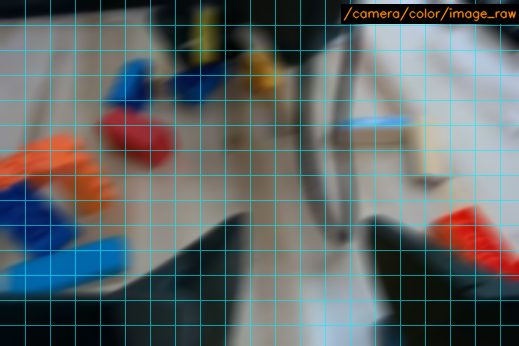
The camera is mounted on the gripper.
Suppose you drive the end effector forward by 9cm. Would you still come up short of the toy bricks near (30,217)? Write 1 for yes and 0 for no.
1
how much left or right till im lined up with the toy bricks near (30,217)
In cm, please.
left by 20.5cm
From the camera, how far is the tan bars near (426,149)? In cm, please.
~29.1cm
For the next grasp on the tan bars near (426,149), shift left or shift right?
right
